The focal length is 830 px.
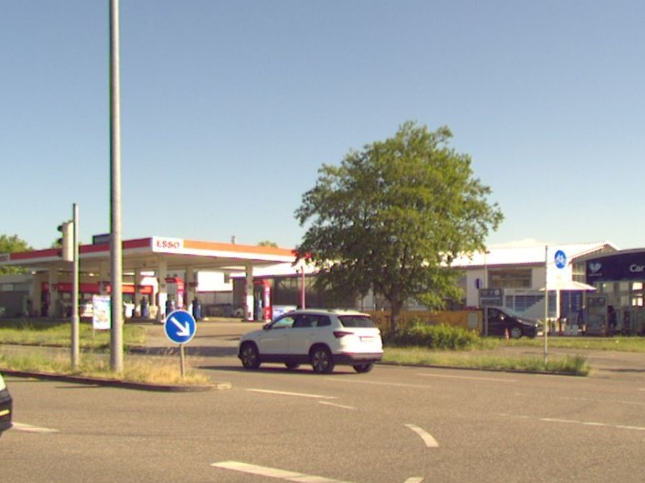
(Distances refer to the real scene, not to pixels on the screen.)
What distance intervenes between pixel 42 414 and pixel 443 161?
2302 centimetres

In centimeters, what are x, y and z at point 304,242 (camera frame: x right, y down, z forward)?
(-71, 7, 3509)

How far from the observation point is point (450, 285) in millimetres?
33238

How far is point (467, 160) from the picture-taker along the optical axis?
115ft

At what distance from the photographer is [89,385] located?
15740 millimetres

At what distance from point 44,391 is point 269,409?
537 cm

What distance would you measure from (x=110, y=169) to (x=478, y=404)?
8.41 meters

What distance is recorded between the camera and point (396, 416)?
1095 cm

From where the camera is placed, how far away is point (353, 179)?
108 feet

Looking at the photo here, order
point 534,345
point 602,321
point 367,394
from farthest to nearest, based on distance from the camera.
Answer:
point 602,321 → point 534,345 → point 367,394

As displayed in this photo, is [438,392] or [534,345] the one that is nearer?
[438,392]

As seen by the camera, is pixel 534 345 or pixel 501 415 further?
pixel 534 345

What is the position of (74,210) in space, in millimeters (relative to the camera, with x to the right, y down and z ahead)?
(-5205, -603, 17755)

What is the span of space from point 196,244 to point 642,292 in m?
30.7

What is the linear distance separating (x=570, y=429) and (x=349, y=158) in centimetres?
2439

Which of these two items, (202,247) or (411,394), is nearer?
(411,394)

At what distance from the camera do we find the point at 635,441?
28.9ft

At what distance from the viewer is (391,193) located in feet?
101

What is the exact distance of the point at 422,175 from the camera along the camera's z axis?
104ft

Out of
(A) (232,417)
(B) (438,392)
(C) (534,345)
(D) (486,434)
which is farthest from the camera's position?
(C) (534,345)

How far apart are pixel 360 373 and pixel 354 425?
9457mm

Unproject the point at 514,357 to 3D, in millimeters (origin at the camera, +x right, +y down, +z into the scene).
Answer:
(6782, 3985, 29133)

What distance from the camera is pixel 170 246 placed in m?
59.1
